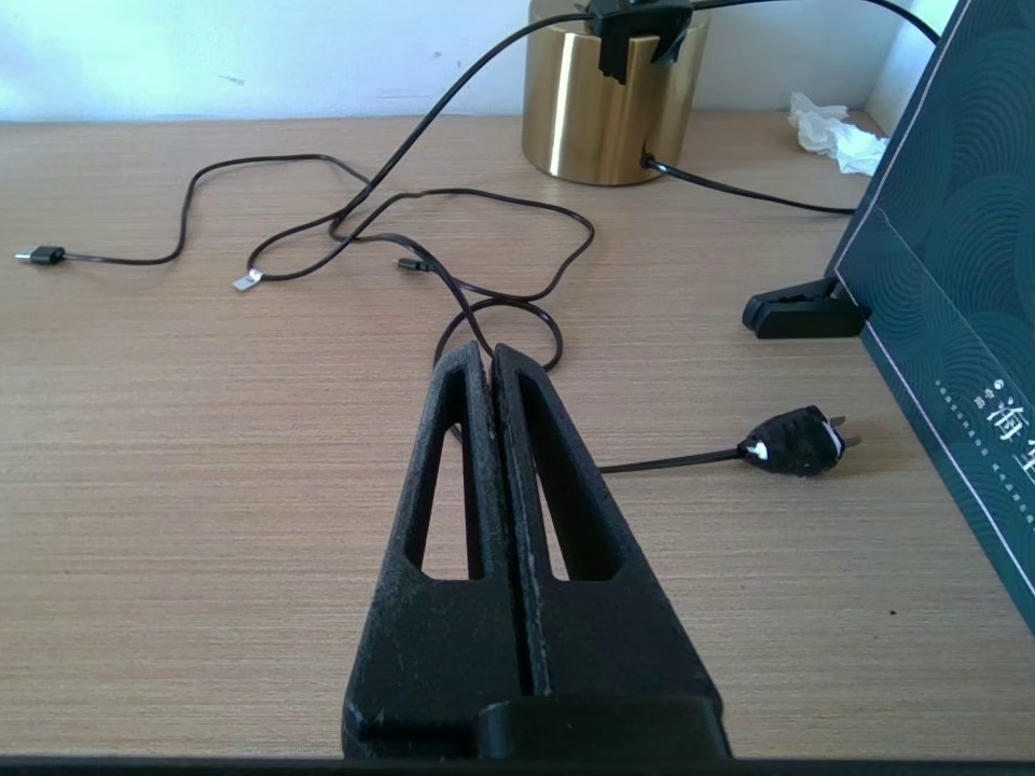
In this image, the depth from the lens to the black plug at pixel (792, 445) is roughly 32.2cm.
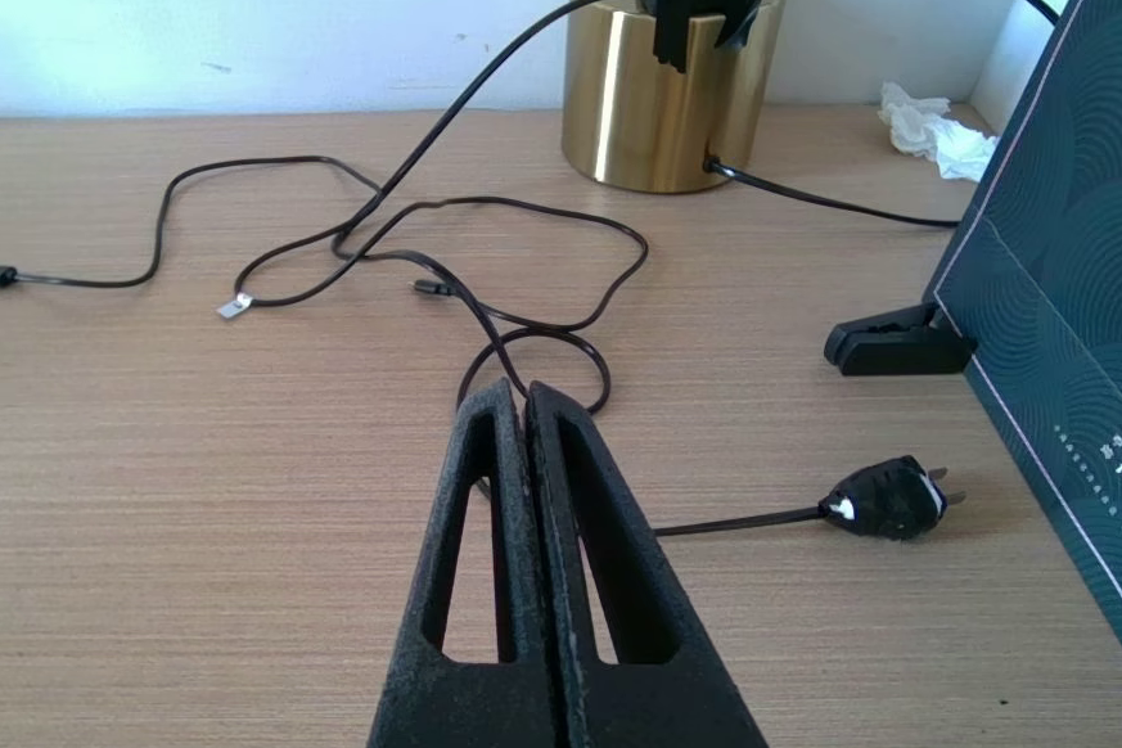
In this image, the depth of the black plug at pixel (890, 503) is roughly 32.2cm.
